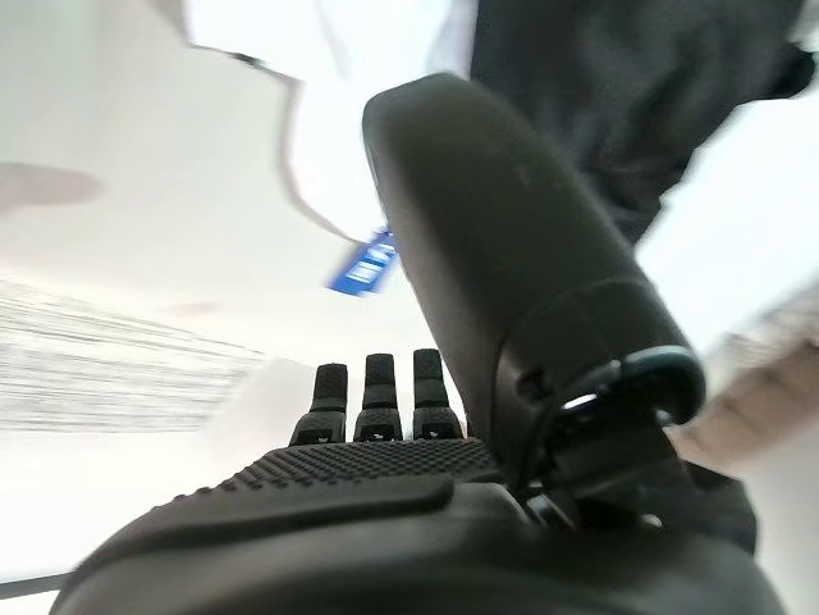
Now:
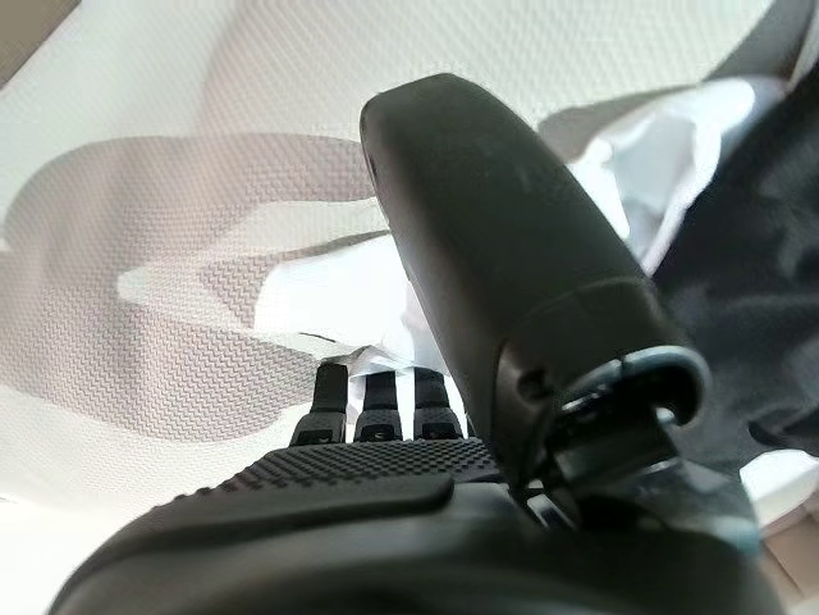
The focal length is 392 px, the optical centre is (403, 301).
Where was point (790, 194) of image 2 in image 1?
out of view
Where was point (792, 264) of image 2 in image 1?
out of view
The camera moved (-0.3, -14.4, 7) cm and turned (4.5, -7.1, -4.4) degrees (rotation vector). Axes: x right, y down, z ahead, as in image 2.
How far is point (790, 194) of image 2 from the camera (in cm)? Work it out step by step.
Match in image 1: out of view, so can't triangulate
Depth by eye ≈ 13.2 cm
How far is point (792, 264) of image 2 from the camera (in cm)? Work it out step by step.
Match in image 1: out of view, so can't triangulate
Depth by eye ≈ 13.2 cm
